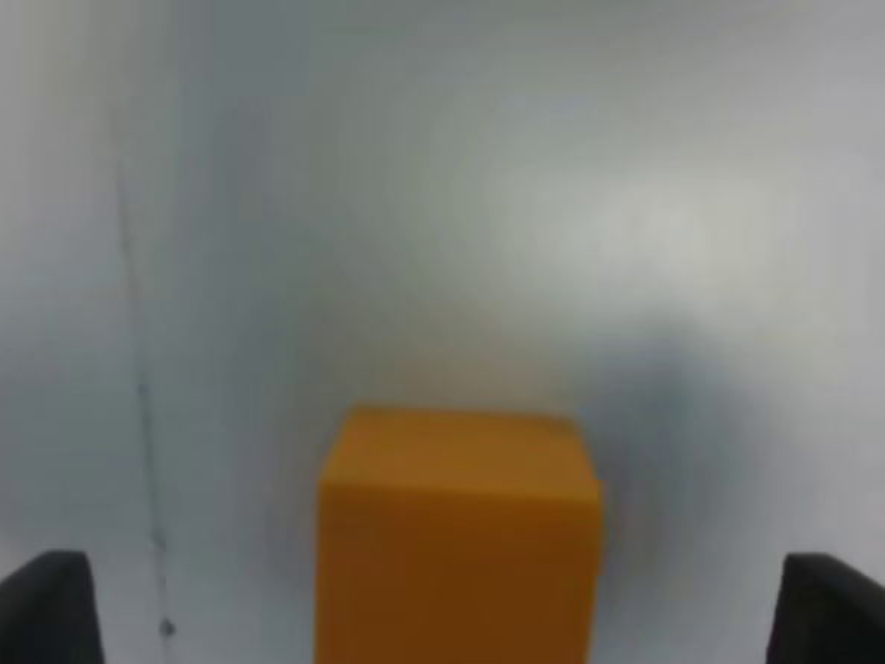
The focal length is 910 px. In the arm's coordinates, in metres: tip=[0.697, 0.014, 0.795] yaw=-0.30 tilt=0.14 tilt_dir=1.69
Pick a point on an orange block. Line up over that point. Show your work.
Orange block: pixel (455, 555)
Going straight down, the gripper lands at: (440, 565)
Error right in the image ≈ 0.002 m
Error up in the image ≈ 0.002 m
Image right, in the arm's axes = (cos(yaw), sin(yaw)) = (cos(-0.30), sin(-0.30)) = (0.955, -0.296)
Image up, in the arm's axes = (-sin(yaw), cos(yaw)) = (0.296, 0.955)
Move = error right * image right + error up * image up = 0.002 * (0.955, -0.296) + 0.002 * (0.296, 0.955) = (0.003, 0.001) m
New position = tip + move = (0.697, 0.014) + (0.003, 0.001) = (0.700, 0.015) m
Distance to move = sqrt(0.003^2 + 0.001^2) = 0.003 m
Lined up before moving (within 0.02 m)? 0.003 < 0.02, so yes
